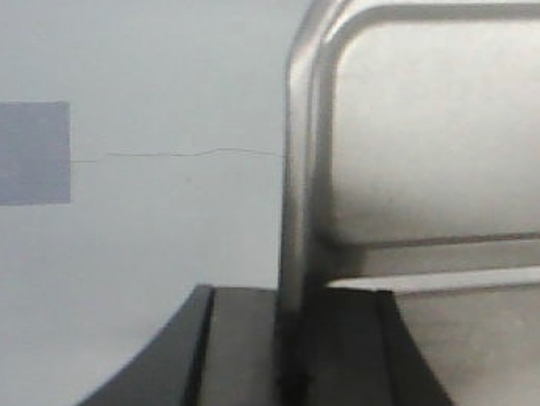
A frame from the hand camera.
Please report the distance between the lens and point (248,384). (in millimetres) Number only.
97

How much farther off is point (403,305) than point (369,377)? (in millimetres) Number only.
59

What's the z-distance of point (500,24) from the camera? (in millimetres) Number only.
132

